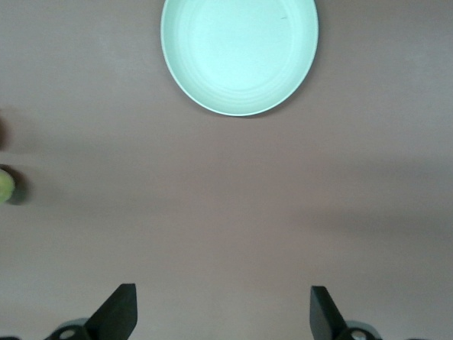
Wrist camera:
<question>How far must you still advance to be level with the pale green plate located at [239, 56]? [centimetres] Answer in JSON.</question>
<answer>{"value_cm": 31.3}</answer>
